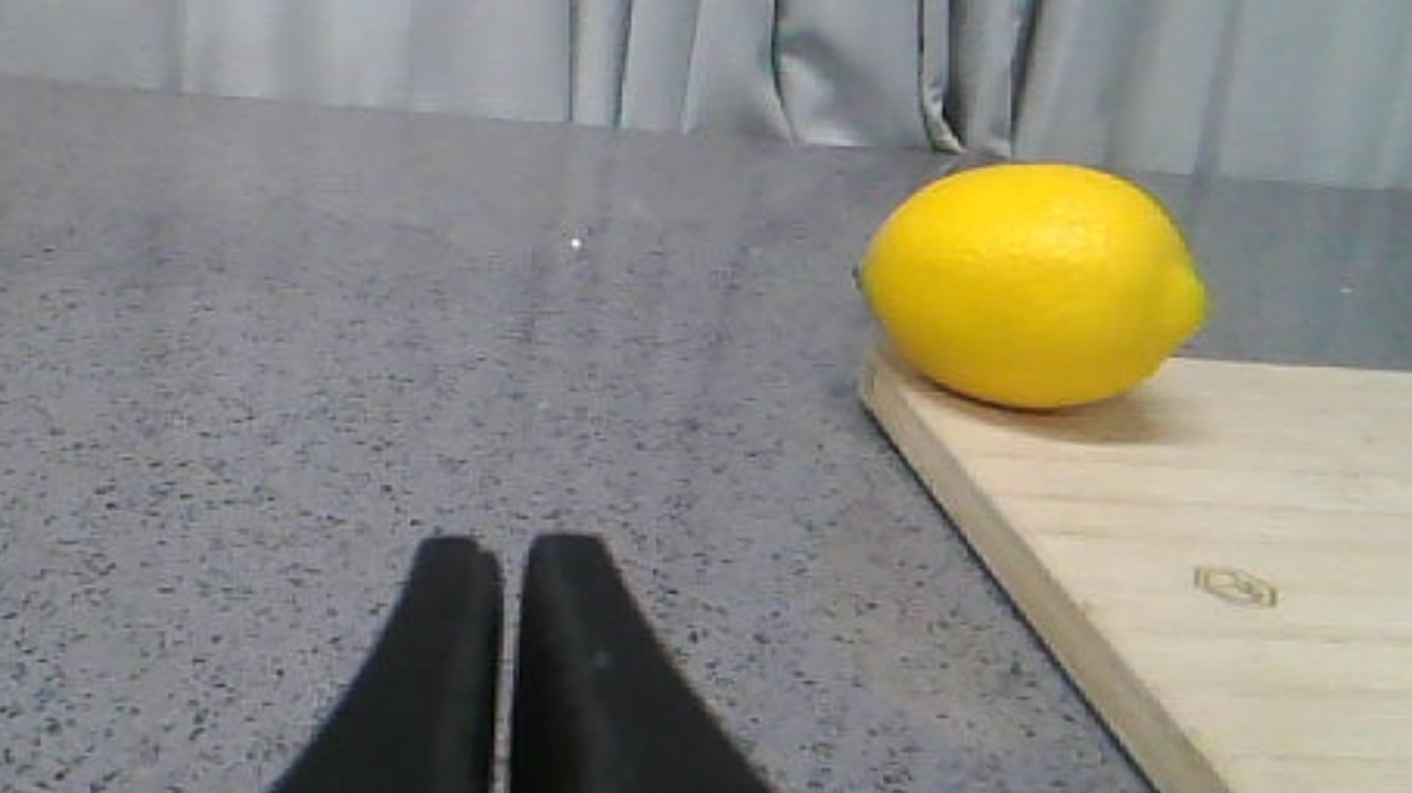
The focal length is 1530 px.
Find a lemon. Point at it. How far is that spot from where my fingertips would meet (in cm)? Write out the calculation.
Where the fingertips would meet: pixel (509, 643), depth ≈ 11.6 cm
Lemon: pixel (1034, 284), depth ≈ 39.1 cm
Forward = object depth − fingertip depth = 39.1 − 11.6 = 27.5 cm
Right of the fingertips ≈ 13.2 cm
Down from the fingertips ≈ -1.4 cm
Distance = √(forward² + right² + down²) = √(27.5² + 13.2² + (-1.4)²) = 30.5 cm
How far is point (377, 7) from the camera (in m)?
0.772
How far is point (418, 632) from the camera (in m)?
0.097
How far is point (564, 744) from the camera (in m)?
0.086
